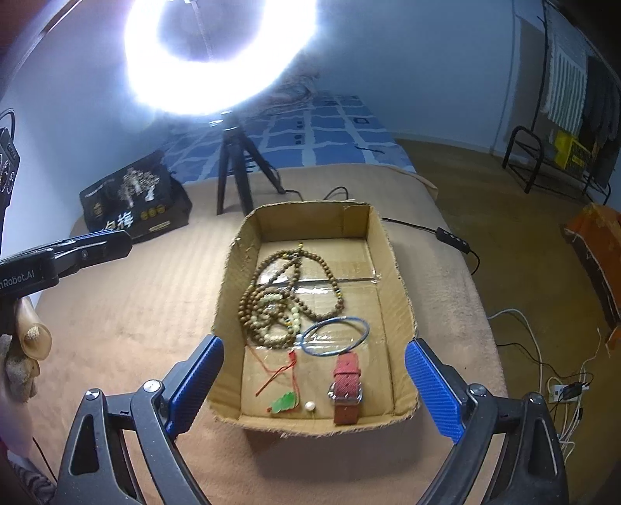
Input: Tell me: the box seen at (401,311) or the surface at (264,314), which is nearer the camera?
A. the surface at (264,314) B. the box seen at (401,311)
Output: B
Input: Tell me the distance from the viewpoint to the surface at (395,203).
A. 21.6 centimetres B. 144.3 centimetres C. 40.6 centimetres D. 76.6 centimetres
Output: C
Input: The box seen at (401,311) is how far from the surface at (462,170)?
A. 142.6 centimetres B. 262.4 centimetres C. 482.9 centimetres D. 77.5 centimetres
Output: A
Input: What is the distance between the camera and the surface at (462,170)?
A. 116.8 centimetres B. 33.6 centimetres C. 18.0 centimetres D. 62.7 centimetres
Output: A
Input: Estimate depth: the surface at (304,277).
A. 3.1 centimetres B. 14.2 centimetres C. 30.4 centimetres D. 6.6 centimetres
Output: C
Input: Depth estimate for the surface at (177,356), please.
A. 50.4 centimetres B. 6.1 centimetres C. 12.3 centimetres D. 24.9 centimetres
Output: D
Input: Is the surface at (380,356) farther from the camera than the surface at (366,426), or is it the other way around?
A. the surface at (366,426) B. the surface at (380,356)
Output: B
